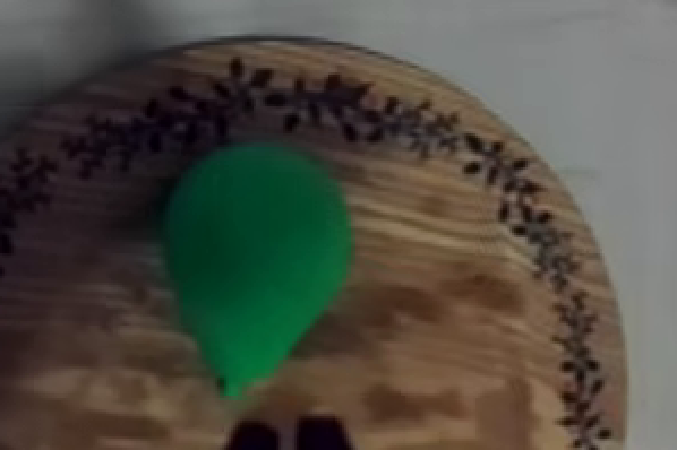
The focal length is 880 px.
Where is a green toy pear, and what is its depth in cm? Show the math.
Location: (256, 215)
Endpoints: (207, 156), (304, 333)
Apparent span = sqrt((304 - 207)**2 + (333 - 156)**2) = 202 px
Physical span ~ 6.3 cm
Depth = focal length * physical span / apparent span = 880 * 6.3 / 202 = 27.4 cm
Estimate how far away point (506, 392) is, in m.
0.353
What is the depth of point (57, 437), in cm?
30.6
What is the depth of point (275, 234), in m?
0.264
